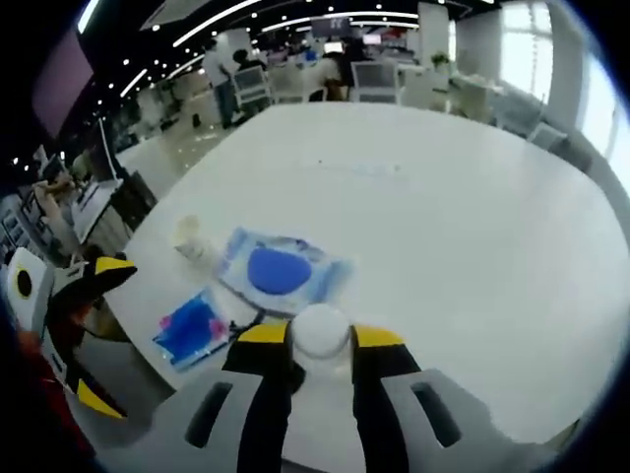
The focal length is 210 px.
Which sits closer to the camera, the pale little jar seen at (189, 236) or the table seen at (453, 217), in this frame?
the pale little jar

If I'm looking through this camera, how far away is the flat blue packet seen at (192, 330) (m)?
0.254 m

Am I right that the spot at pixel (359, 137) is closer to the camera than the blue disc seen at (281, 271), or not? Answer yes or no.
no

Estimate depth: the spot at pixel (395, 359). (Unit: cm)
6.8 cm

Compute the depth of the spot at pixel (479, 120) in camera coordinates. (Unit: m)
1.987 m

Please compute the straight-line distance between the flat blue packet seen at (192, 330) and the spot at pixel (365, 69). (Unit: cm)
219.9 cm

